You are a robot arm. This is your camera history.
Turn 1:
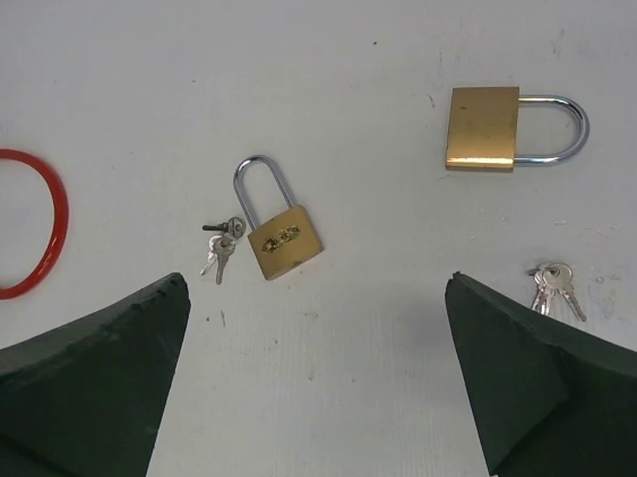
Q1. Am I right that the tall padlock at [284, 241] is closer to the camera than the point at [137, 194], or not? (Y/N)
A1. Y

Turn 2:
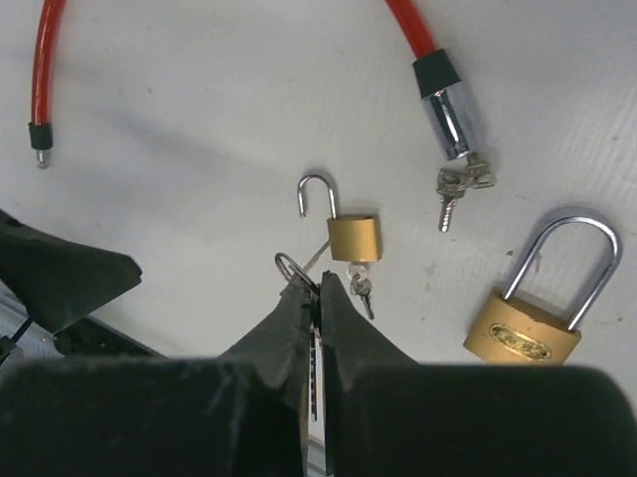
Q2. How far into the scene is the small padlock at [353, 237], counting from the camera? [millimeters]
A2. approximately 308 millimetres

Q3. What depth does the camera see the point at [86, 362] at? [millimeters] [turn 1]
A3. approximately 85 millimetres

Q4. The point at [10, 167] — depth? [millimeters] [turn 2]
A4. approximately 487 millimetres

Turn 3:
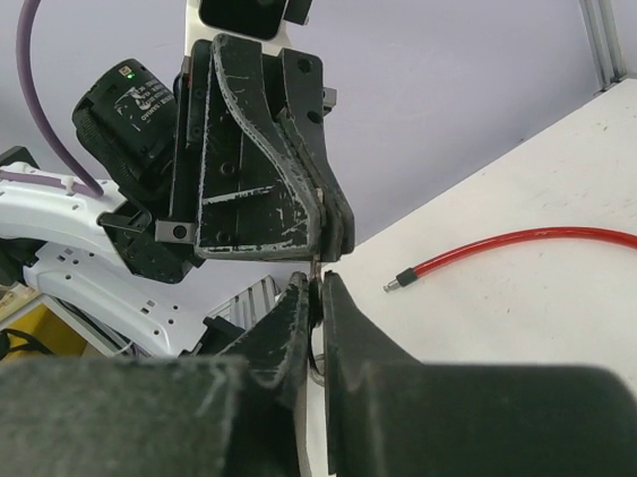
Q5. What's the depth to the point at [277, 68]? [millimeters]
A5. approximately 200 millimetres

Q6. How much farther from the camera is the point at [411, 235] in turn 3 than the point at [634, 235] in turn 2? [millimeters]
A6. 453 millimetres

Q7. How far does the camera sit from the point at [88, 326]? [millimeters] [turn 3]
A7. approximately 750 millimetres

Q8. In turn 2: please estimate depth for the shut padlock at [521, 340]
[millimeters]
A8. approximately 276 millimetres

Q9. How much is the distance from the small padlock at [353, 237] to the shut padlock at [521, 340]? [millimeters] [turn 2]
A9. approximately 126 millimetres

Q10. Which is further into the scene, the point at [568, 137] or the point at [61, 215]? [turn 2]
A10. the point at [61, 215]

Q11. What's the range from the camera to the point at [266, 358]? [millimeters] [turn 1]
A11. approximately 379 millimetres

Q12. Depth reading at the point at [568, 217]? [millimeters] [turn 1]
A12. approximately 315 millimetres

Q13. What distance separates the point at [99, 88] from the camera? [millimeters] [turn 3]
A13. approximately 249 millimetres

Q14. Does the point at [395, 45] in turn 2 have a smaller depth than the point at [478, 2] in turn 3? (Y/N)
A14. Y

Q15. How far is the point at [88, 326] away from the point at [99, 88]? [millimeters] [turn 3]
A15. approximately 613 millimetres

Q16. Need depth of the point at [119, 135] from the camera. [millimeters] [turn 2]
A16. approximately 395 millimetres

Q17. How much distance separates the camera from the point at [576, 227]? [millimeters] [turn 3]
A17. approximately 520 millimetres

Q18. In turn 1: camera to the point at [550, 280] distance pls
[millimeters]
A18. approximately 310 millimetres

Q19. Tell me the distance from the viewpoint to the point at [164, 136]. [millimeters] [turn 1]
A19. approximately 465 millimetres

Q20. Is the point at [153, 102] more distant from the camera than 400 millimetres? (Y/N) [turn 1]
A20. Y

